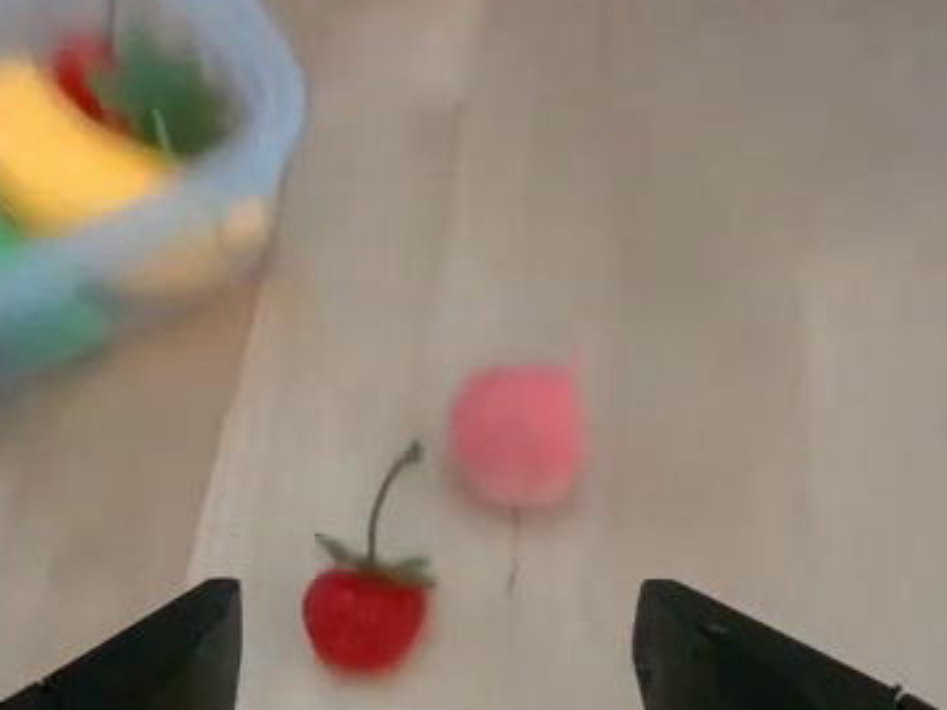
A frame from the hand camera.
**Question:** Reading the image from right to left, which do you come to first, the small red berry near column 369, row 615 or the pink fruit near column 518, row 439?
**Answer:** the pink fruit

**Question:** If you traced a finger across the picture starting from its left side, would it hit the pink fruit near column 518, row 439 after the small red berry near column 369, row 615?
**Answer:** yes

